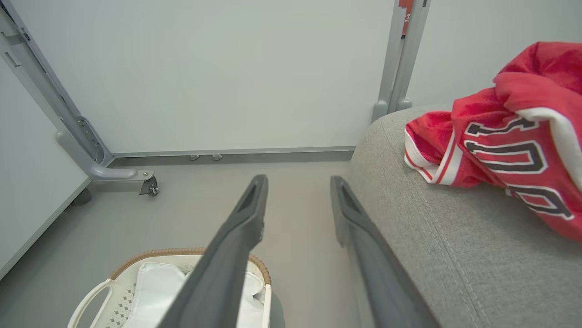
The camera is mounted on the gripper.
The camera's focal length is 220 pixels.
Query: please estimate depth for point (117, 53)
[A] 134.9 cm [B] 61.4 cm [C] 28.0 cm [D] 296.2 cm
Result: B
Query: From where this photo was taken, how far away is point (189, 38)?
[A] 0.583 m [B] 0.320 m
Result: A
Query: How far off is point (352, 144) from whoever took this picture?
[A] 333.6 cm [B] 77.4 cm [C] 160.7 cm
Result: B
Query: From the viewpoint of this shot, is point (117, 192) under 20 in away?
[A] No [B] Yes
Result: A
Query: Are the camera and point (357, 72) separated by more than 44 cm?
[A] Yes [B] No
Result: A
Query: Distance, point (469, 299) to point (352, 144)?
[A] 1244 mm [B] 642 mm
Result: B
